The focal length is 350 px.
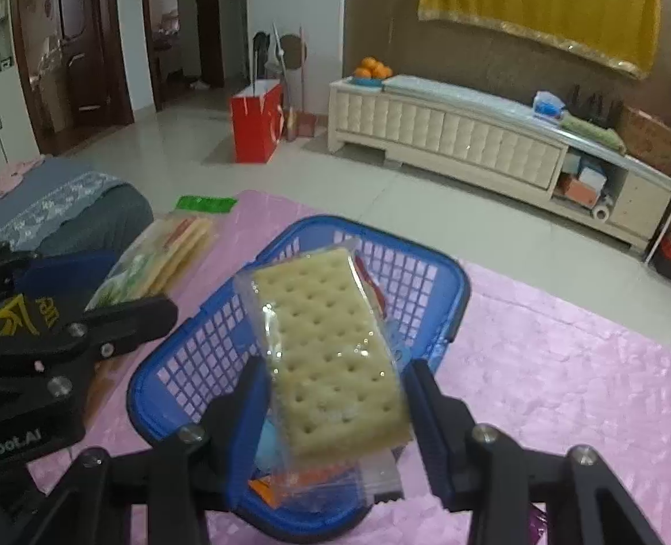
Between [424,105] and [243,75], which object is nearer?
[424,105]

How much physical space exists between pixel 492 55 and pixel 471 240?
96.3 centimetres

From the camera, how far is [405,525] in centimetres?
23.8

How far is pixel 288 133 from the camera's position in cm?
183.5

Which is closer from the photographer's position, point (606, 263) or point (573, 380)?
point (573, 380)

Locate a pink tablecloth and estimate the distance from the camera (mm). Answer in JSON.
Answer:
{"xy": [594, 402], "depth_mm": 313}

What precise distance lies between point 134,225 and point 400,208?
3.244ft

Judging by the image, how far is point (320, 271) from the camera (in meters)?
0.135

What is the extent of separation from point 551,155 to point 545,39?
21.97 inches

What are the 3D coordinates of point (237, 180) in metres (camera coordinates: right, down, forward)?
(-0.443, -0.418, 1.521)

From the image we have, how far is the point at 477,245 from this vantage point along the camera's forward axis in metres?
1.221

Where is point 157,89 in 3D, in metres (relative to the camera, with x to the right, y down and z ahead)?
(-1.477, -1.512, 2.366)

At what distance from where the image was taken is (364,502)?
9.3 cm

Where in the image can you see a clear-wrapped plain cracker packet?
[330,350]

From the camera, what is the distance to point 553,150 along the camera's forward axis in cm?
120.0

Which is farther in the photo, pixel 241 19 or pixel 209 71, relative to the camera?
pixel 209 71

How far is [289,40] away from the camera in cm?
169.3

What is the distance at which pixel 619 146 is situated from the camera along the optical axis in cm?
103.0

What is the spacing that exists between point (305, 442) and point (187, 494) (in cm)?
5.1
